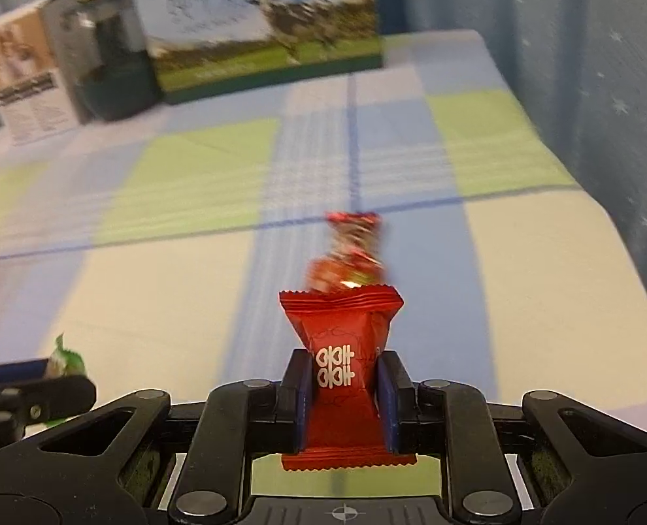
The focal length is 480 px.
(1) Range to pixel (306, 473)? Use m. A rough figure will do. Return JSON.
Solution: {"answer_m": 0.21}
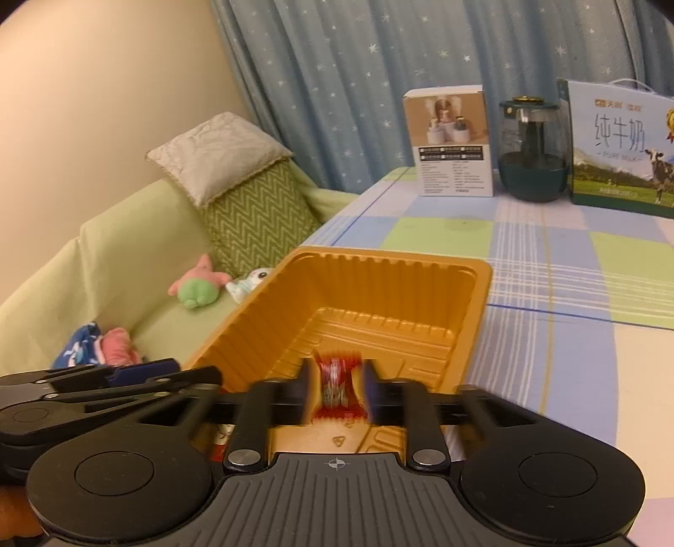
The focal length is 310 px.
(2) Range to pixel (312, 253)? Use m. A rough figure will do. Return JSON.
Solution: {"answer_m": 0.34}
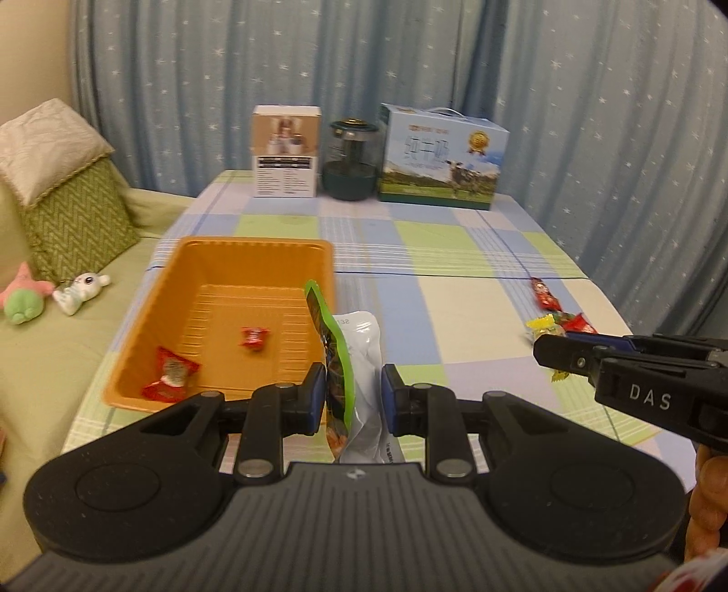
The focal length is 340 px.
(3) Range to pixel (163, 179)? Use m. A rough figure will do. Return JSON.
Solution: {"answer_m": 1.16}
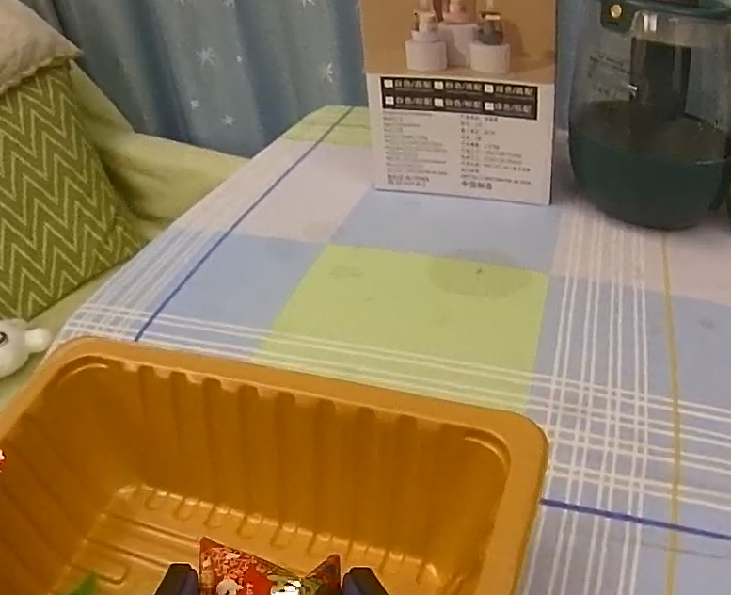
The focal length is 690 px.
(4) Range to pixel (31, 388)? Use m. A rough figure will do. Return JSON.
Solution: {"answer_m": 0.28}
